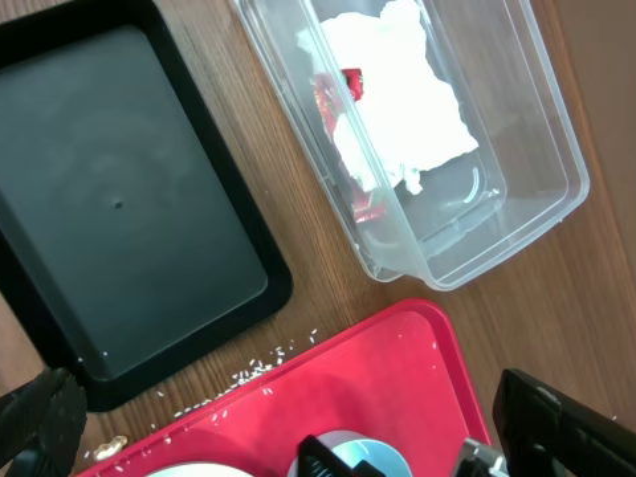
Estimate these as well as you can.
fingertips to the black tray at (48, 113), full move in tool frame pls
Use centimetres. Answer in a sentence.
Answer:
In the end effector's own frame, reaching the black tray takes a move of 18.5 centimetres left, 1.5 centimetres up and 26.6 centimetres forward.
